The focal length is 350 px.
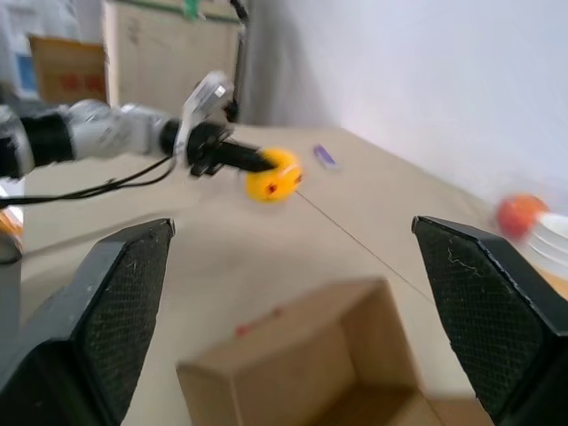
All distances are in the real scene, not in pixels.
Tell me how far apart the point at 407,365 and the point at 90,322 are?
10.57 inches

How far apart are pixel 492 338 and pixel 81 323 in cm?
7.5

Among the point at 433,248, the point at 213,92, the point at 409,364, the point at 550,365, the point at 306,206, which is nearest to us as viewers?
the point at 550,365

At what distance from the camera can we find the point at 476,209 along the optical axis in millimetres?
715

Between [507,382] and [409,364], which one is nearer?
[507,382]

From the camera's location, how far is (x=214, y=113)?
0.414 m

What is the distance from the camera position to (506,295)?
0.210 ft

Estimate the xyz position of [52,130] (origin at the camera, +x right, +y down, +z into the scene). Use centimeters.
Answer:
(-22.5, -7.7, 35.3)

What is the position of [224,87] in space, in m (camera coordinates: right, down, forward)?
(-0.057, -0.133, 0.391)

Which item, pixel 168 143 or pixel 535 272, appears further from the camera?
pixel 168 143

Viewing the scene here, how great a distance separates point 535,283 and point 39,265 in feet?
1.428

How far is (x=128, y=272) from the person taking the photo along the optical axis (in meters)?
0.072

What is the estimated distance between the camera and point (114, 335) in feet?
0.213

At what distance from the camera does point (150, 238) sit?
0.284 feet

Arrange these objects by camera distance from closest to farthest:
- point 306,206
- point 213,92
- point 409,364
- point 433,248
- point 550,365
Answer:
1. point 550,365
2. point 433,248
3. point 409,364
4. point 213,92
5. point 306,206

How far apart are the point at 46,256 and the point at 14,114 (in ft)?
0.497

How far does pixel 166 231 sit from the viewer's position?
101 mm

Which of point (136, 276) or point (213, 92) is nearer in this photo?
point (136, 276)

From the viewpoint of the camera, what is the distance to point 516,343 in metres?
0.062

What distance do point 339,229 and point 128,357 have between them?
489 millimetres

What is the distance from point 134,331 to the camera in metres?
0.073

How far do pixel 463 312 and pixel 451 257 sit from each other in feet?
0.041

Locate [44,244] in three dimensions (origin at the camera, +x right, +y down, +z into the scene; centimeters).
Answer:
(-26.6, 4.3, 40.3)
